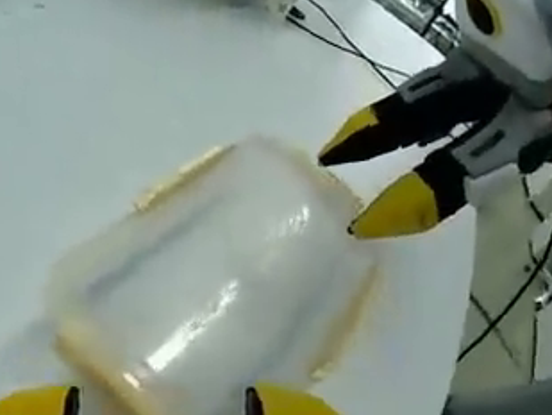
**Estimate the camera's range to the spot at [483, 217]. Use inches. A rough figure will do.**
109

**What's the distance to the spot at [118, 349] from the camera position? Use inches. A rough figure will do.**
7

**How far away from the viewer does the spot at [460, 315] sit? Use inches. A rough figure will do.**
14

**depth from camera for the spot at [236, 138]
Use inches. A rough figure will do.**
14

